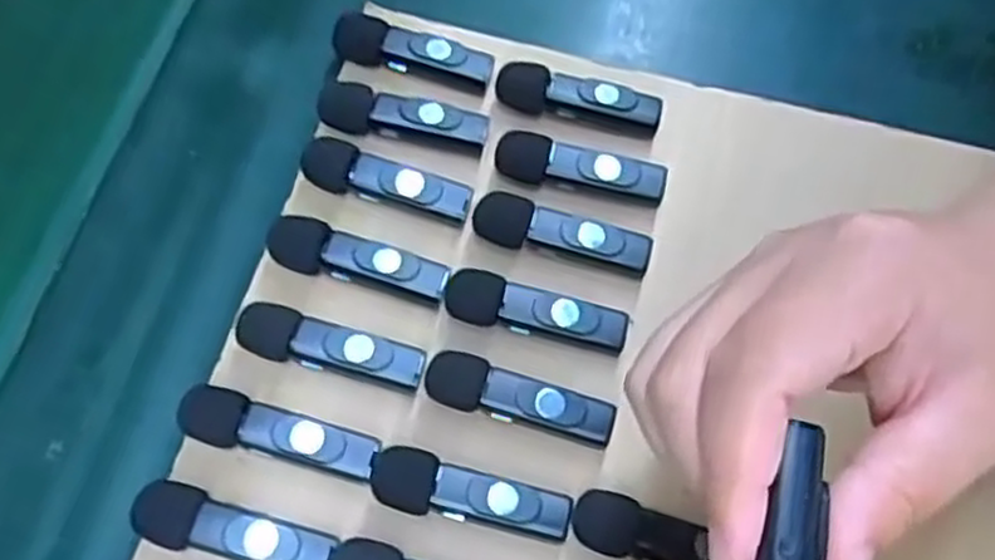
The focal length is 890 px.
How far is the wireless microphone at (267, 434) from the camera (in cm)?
29.4
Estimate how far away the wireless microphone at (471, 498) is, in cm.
29.0
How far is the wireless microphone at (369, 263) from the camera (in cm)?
32.0
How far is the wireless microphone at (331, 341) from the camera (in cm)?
30.7
